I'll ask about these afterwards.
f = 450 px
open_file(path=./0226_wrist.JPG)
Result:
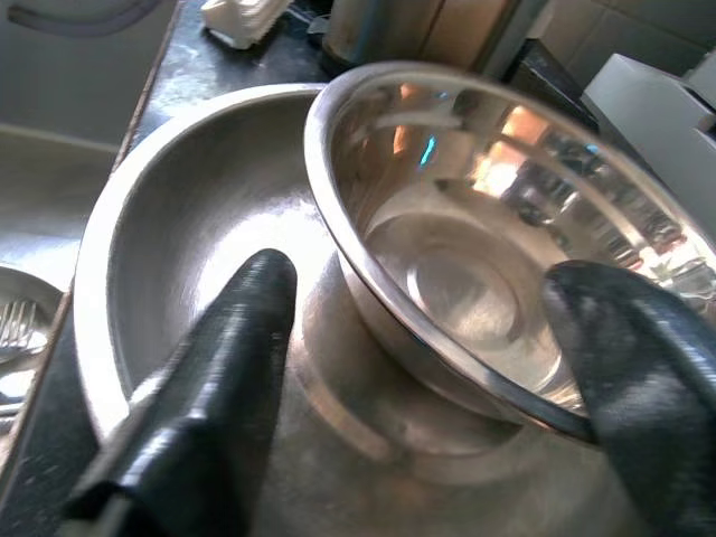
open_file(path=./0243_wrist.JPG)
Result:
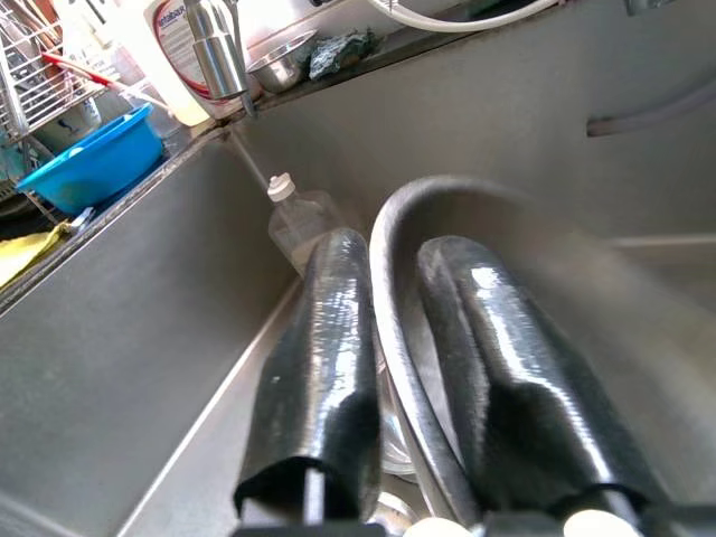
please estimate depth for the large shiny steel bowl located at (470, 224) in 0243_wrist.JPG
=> 17.3 centimeters
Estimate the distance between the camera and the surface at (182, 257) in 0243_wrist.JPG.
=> 47.8 centimeters
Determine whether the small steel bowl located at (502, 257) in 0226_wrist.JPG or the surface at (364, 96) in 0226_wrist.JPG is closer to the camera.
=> the surface at (364, 96) in 0226_wrist.JPG
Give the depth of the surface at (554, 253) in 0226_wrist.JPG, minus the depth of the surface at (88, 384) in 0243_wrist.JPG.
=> -22.7 centimeters
